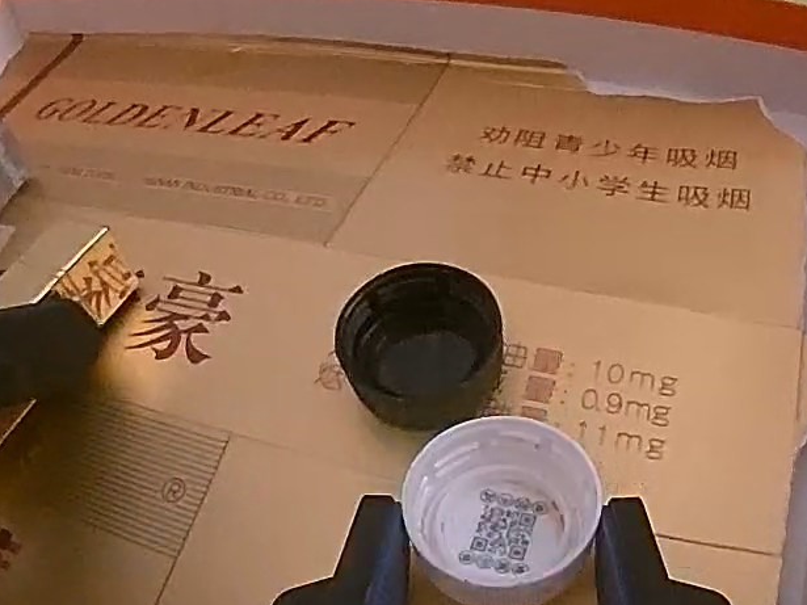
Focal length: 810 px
- range to the black round cap: 15.6 centimeters.
- the black round cap grip opening: 3.1 centimeters.
